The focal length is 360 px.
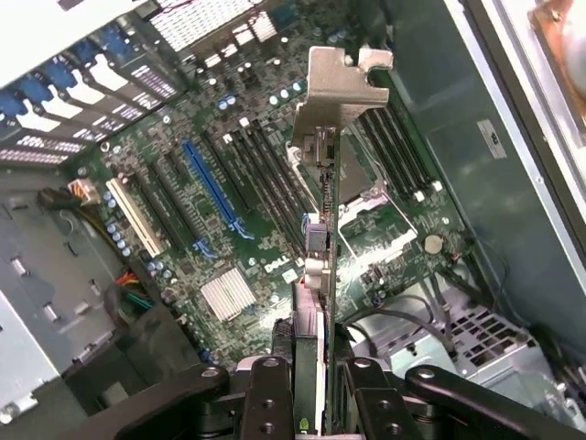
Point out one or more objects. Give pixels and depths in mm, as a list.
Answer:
- gpu [341,82]: 107 mm
- board [228,228]: 368 mm

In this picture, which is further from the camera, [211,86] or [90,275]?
[211,86]

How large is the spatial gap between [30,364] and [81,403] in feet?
0.135

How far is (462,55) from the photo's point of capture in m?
0.222

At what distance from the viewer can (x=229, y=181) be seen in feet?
1.157

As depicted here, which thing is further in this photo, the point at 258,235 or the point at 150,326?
the point at 258,235

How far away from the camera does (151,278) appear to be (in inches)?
14.44

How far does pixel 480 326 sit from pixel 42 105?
1.399 feet

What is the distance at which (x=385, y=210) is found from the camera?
36.9 cm

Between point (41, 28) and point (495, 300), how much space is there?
1.441 feet

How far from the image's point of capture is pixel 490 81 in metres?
0.213

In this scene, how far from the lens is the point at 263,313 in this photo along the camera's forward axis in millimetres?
380

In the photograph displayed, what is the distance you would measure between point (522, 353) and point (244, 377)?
0.992ft

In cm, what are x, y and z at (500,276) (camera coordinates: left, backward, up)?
(-21.2, -36.4, -5.3)

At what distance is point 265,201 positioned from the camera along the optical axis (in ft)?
1.189

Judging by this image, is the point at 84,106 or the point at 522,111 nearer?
the point at 522,111

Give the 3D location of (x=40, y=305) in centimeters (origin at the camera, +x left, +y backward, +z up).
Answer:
(17.5, -24.8, -5.7)

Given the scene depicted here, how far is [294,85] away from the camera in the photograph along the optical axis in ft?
1.139
